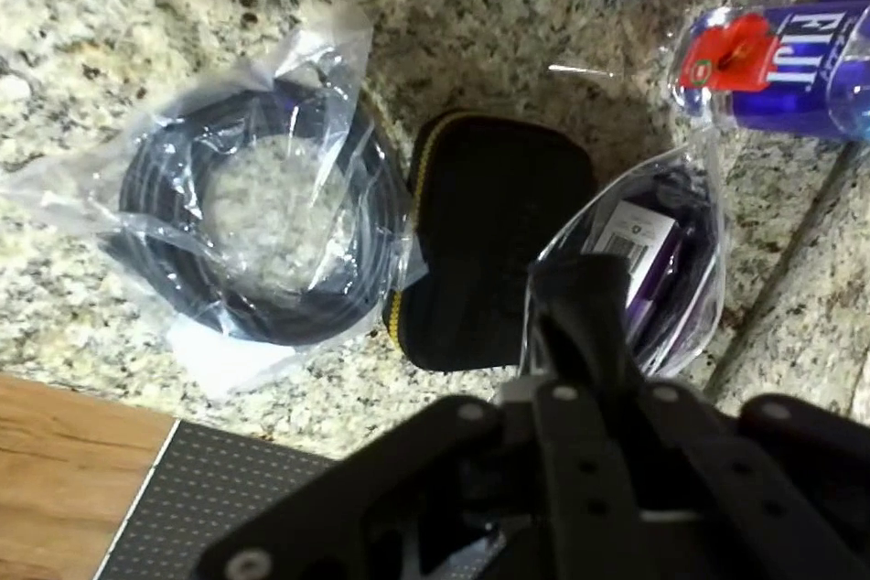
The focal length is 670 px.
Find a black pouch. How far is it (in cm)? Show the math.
Pixel: (502, 175)
Opposite edges: (468, 368), (514, 121)
Size in the image = sqrt((514 - 468)^2 + (368 - 121)^2) = 251 px
Real size: about 13.2 cm
Depth = focal length * real size / size in the image = 670 * 13.2 / 251 = 35.2 cm
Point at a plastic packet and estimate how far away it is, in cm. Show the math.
Pixel: (241, 199)
Opposite edges: (181, 93), (313, 351)
Size in the image = sqrt((313 - 181)^2 + (351 - 93)^2) = 290 px
Real size: about 13.3 cm
Depth = focal length * real size / size in the image = 670 * 13.3 / 290 = 30.7 cm
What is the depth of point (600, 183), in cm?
44.0
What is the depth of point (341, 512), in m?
0.09
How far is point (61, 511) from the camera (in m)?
1.24
